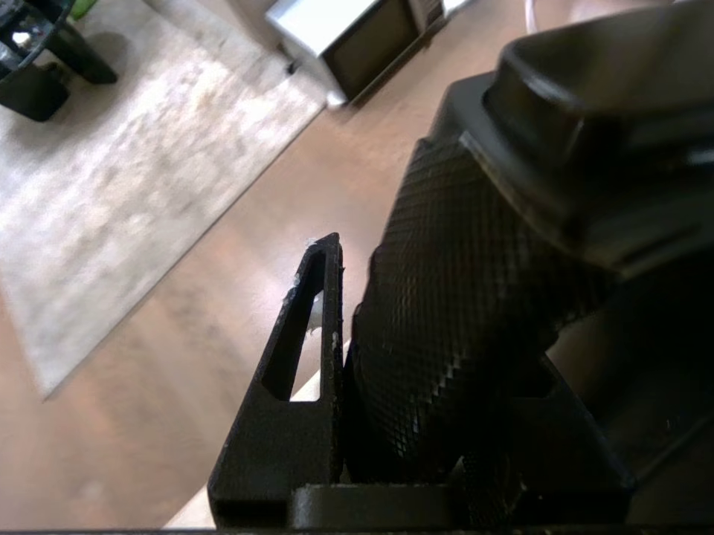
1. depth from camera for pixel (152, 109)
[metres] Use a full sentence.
In this image, the depth of pixel (152, 109) is roughly 2.245 m.
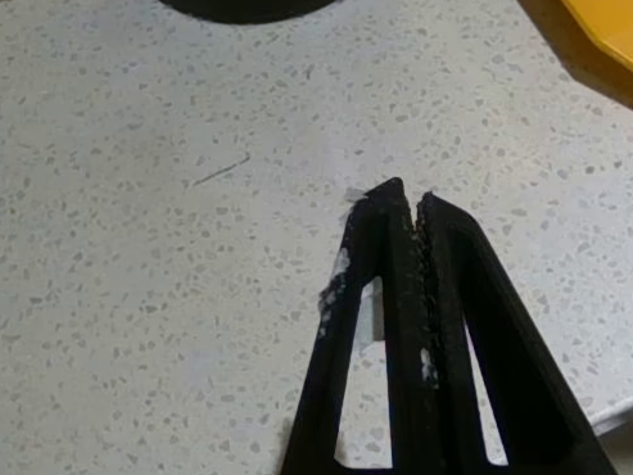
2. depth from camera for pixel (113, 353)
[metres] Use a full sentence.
In this image, the depth of pixel (113, 353) is roughly 0.312 m.
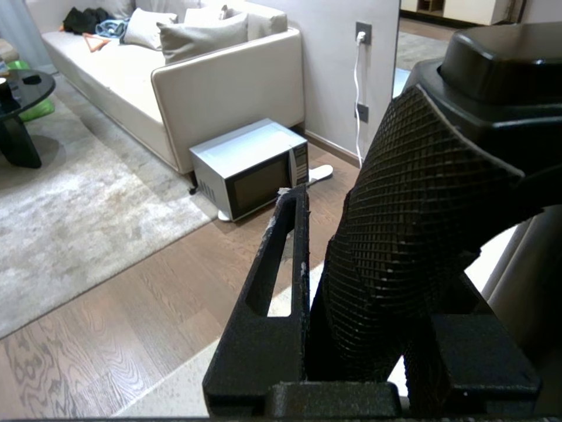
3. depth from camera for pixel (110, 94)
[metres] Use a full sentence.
In this image, the depth of pixel (110, 94) is roughly 2.365 m.
